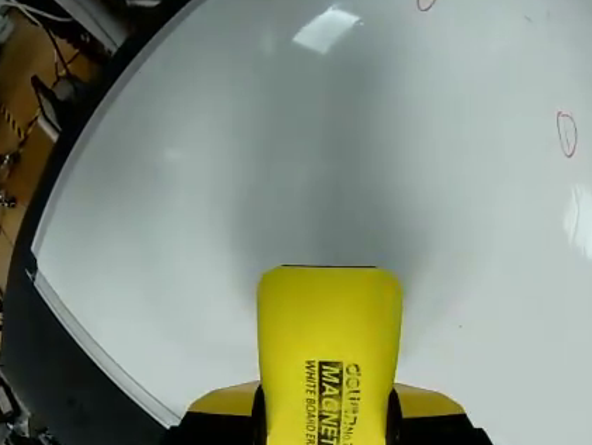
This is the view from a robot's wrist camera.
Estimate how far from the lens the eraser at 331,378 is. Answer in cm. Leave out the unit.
8.1
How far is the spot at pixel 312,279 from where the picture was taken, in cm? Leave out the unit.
8.9
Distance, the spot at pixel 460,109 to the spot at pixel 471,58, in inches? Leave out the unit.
2.0
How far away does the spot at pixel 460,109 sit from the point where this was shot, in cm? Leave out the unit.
16.0
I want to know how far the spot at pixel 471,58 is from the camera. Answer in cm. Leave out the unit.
16.3
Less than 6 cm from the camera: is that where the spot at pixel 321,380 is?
no
